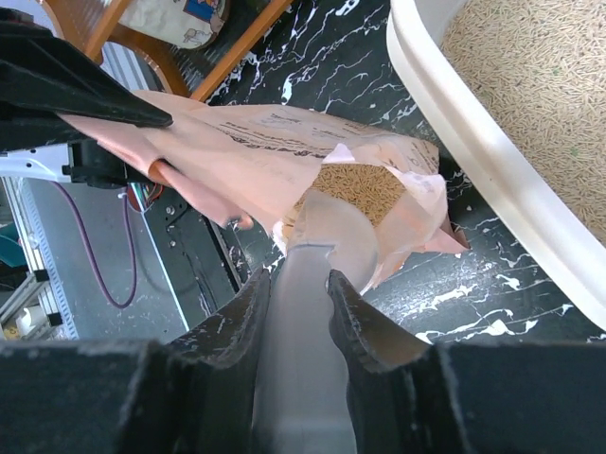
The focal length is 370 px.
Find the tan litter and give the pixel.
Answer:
(362, 189)

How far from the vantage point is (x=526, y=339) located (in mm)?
353

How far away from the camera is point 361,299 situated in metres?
0.109

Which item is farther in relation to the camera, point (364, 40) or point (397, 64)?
point (364, 40)

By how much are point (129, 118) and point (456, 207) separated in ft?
1.016

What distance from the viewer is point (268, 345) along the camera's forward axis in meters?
0.108

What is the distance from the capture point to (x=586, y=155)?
1.015 ft

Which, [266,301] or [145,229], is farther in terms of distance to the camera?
[145,229]

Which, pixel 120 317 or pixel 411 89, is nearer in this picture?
pixel 411 89

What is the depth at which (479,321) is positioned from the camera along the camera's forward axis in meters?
0.373

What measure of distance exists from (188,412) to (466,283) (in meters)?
0.376

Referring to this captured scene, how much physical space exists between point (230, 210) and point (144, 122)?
7.6 centimetres

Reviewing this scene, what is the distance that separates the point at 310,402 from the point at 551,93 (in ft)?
1.139

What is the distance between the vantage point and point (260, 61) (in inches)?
19.56

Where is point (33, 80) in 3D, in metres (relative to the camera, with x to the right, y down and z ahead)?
(-0.133, -0.073, 0.179)

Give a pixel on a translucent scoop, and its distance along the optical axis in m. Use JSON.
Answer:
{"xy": [301, 312], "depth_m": 0.120}

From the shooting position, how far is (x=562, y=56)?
307mm

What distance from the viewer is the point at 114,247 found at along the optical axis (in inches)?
27.42

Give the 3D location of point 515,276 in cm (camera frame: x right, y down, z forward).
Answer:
(20.1, 4.4, 35.5)
